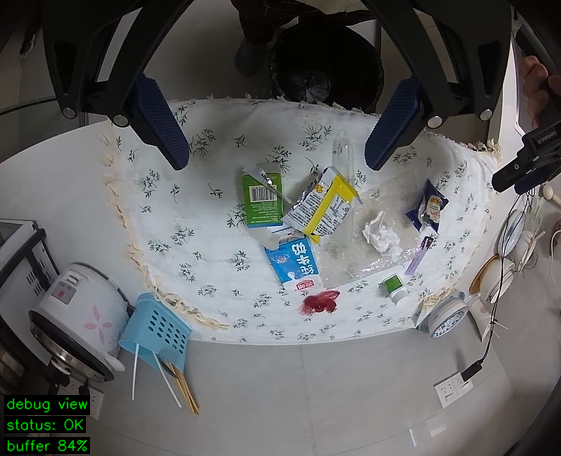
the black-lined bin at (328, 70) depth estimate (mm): 557
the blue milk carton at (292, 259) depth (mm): 326
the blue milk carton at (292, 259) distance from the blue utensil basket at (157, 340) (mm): 327
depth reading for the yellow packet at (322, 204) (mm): 269
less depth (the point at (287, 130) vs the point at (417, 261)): point at (287, 130)
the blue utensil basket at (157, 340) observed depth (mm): 354
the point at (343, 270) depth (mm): 387
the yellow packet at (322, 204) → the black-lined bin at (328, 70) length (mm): 578
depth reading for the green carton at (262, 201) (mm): 268
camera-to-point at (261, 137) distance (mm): 272
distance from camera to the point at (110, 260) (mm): 364
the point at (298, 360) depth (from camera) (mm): 491
